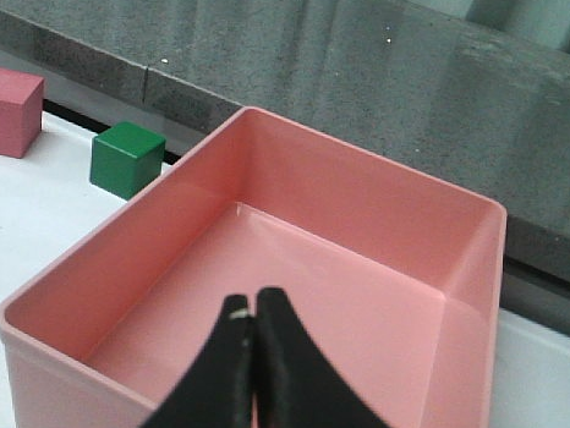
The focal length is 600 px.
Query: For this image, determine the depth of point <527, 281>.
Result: 0.554m
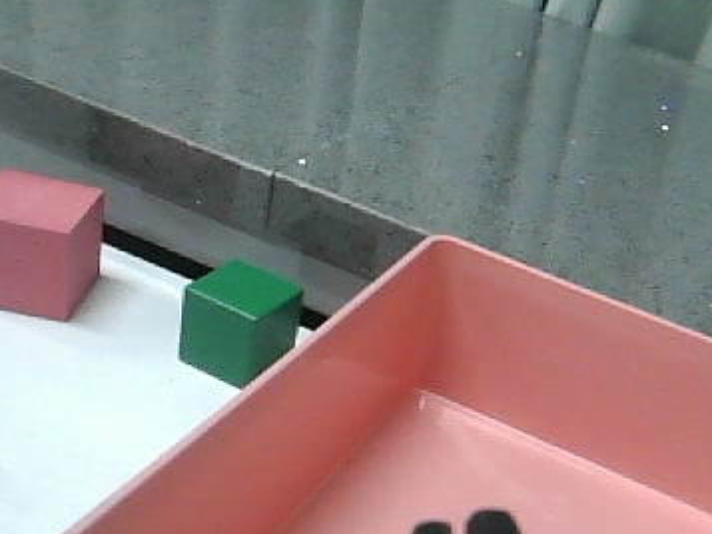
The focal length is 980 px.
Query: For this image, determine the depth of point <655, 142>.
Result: 0.798m
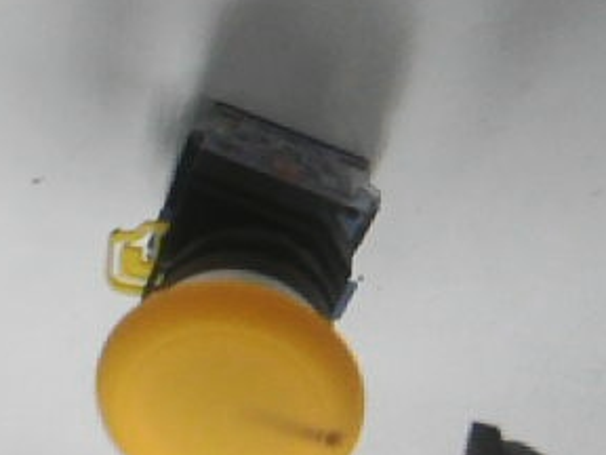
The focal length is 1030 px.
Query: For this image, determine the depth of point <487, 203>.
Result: 0.205m
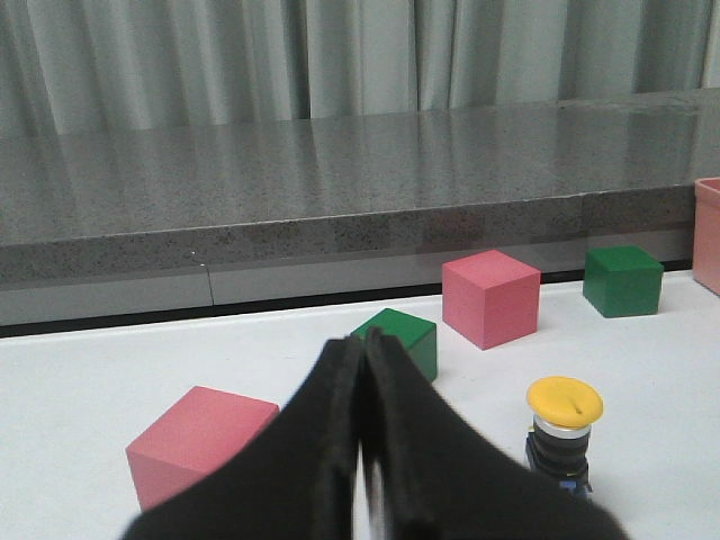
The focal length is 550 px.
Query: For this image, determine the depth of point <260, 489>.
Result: 0.063m
